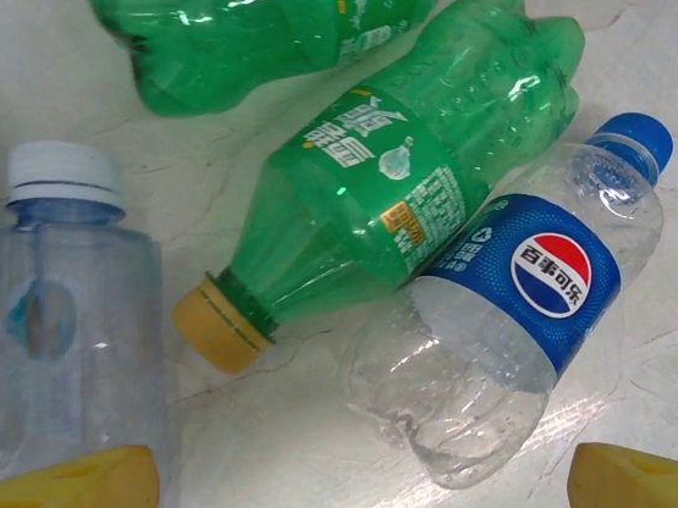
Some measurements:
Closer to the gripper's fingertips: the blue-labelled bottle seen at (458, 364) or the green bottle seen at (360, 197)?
The blue-labelled bottle
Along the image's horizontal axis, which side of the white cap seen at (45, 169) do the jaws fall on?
Right
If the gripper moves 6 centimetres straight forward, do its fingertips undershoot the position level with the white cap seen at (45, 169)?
Yes
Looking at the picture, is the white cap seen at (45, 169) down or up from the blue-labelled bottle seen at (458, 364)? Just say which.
Up
